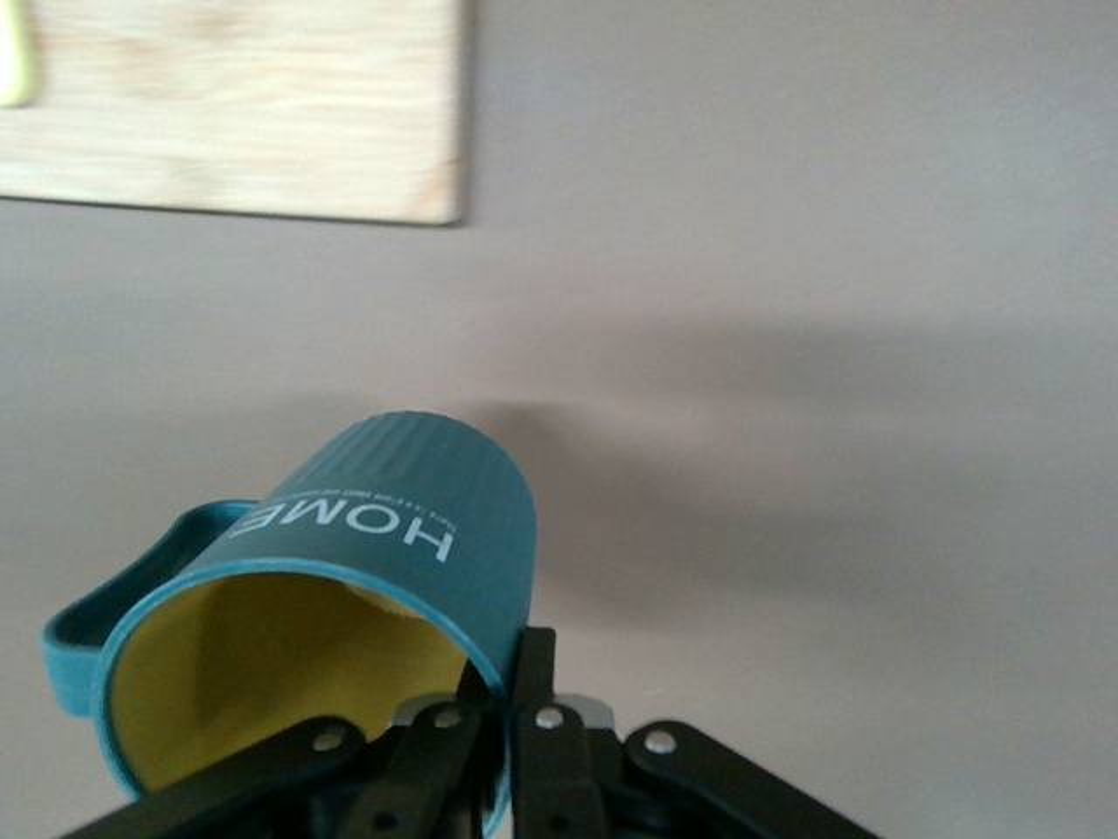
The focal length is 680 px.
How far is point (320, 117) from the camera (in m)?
0.24
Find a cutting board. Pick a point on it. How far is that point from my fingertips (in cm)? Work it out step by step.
Where the fingertips would meet: at (518, 668), depth ≈ 16.4 cm
Cutting board: at (227, 105), depth ≈ 24.1 cm
Forward = object depth - fingertip depth = 24.1 - 16.4 = 7.7 cm
Right of the fingertips ≈ -11.0 cm
Down from the fingertips ≈ -17.4 cm
Straight-line distance = √(forward² + right² + down²) = √(7.7² + (-11.0)² + (-17.4)²) = 22.0 cm
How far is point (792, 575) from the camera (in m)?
0.29
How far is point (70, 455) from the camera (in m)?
0.29
